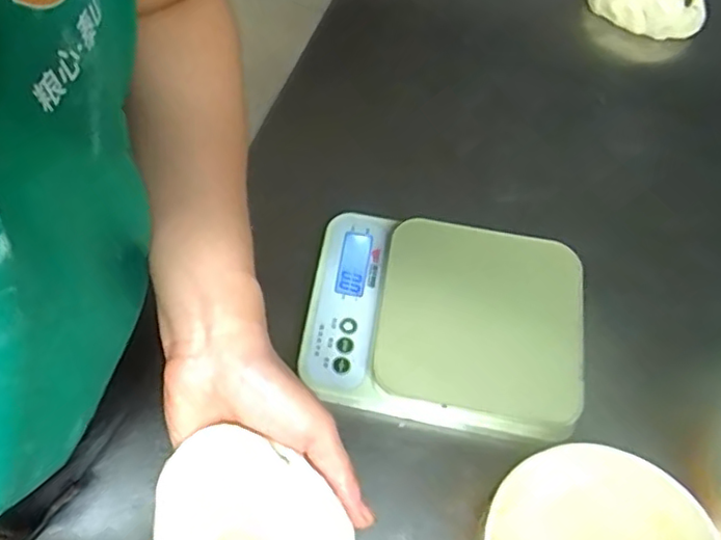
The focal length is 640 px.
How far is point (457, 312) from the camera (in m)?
0.448
